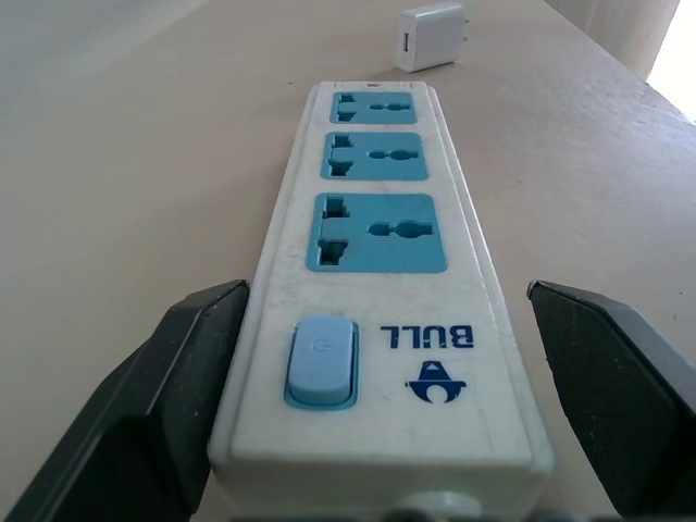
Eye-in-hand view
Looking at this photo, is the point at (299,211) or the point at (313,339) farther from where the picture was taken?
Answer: the point at (299,211)
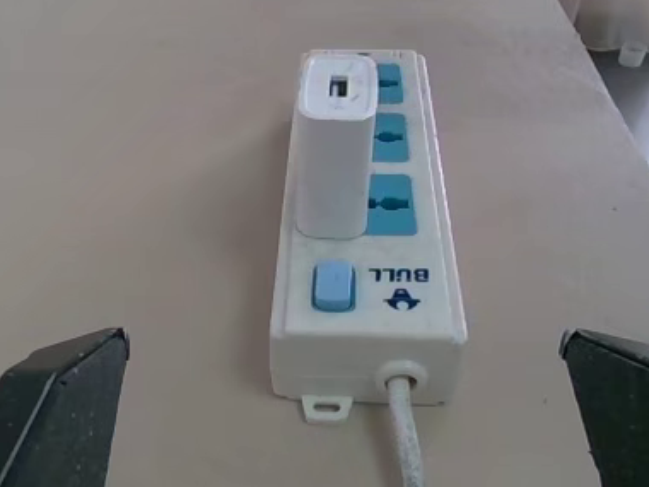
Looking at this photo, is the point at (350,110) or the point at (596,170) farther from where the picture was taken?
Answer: the point at (596,170)
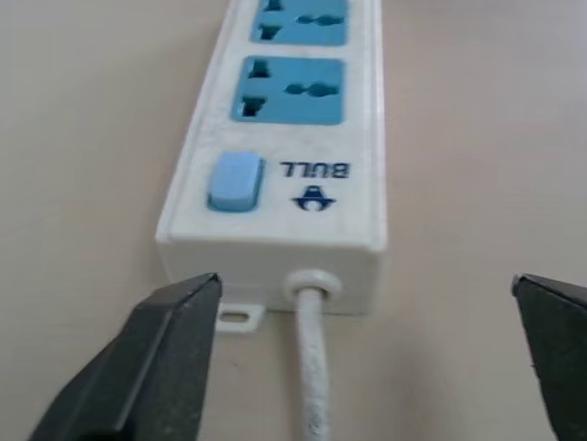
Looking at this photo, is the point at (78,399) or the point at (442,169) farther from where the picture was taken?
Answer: the point at (442,169)
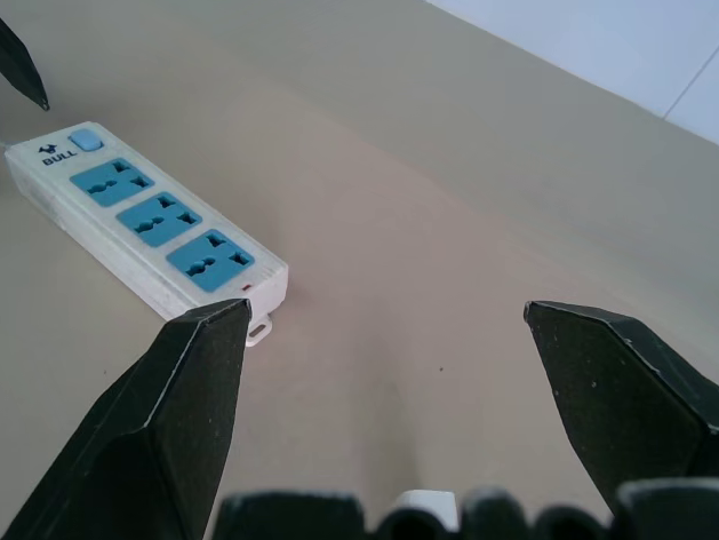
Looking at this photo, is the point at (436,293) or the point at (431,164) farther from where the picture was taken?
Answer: the point at (431,164)
